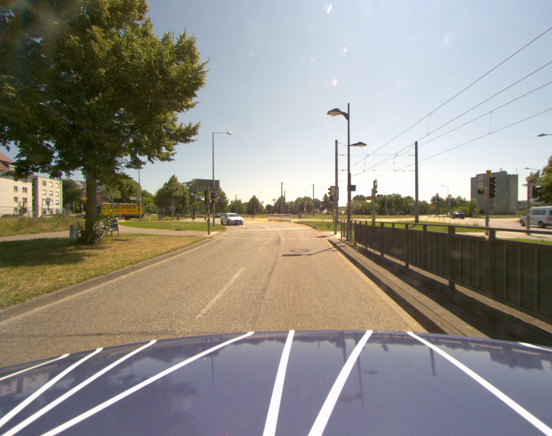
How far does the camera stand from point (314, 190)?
5968 centimetres

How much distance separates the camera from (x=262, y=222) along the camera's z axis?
31.2 m

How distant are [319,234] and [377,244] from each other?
8.80 metres

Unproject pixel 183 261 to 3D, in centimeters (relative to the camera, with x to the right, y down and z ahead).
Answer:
(-322, 154, 838)

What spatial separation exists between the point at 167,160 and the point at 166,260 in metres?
8.15

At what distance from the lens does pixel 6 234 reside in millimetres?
15834

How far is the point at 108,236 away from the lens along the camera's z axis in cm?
1490

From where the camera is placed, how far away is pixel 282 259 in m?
8.05

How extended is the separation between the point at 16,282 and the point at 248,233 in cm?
1302

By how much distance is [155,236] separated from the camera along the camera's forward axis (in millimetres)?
16530

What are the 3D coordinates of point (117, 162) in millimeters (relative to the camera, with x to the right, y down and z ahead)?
(-8852, -3122, 13677)

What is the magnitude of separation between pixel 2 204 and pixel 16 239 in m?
65.3

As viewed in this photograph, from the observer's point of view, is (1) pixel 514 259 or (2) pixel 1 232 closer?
(1) pixel 514 259

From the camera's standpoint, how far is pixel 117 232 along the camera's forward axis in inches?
801

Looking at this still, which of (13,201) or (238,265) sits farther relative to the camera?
(13,201)

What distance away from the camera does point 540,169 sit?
102ft

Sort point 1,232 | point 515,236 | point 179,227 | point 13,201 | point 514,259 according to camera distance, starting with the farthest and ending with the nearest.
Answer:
point 13,201 > point 179,227 > point 1,232 > point 515,236 > point 514,259

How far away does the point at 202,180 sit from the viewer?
22.5 meters

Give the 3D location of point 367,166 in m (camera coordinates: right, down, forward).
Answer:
(9.17, -5.13, 22.10)

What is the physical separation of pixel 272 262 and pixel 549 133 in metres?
34.9

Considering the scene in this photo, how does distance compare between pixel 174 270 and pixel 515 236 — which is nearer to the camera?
pixel 174 270

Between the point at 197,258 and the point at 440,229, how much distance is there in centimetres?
1833

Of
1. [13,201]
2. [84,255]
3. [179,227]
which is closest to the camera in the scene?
[84,255]
